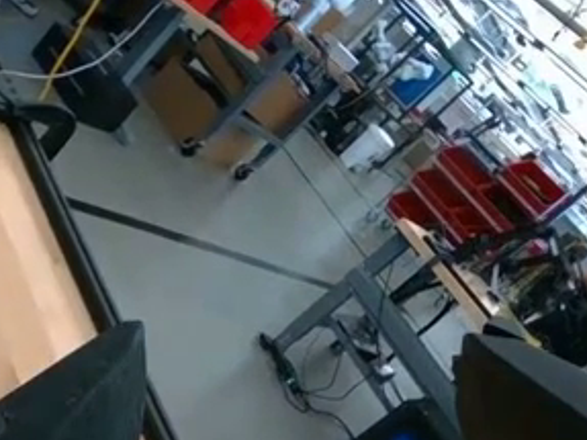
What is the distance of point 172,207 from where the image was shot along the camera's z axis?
325.0cm

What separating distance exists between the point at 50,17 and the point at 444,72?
105.78 inches

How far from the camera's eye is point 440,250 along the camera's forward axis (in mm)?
2760

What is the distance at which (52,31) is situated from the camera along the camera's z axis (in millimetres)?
3310

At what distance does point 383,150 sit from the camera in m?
4.712

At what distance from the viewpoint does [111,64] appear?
3369 millimetres

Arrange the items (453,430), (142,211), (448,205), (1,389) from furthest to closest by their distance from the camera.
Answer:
(448,205)
(142,211)
(453,430)
(1,389)

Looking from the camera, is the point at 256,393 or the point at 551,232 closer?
the point at 256,393

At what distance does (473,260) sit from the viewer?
3216mm

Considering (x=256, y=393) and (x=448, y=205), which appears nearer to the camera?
(x=256, y=393)

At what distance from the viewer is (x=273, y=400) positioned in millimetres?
2672

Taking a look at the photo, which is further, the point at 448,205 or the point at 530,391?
the point at 448,205

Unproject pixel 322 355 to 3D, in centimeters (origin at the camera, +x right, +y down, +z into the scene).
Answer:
(13.2, 65.8, 324.6)

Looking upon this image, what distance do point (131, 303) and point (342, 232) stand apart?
10.420ft

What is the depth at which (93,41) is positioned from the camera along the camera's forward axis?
3425 mm

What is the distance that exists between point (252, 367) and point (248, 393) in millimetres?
190

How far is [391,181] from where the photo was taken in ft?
15.355

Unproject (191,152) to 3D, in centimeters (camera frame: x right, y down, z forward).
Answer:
(-60.2, -39.2, 383.8)

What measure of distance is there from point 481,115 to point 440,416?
8.975 feet

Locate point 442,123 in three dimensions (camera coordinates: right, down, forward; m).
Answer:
(1.022, -0.665, 4.731)

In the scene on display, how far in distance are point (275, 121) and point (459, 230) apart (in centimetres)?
124.7

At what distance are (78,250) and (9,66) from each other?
2.530 meters

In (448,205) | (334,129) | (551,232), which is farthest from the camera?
(334,129)
